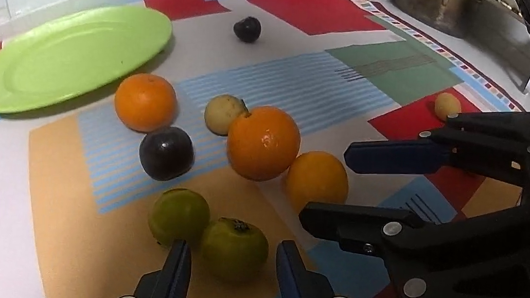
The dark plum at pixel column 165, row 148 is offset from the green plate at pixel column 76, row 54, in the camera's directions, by 13 cm right, 11 cm down and 11 cm back.
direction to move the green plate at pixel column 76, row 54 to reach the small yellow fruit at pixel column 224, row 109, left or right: right
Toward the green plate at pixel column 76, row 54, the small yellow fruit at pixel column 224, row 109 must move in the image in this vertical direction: up.
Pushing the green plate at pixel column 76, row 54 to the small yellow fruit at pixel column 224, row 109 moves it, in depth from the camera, closer
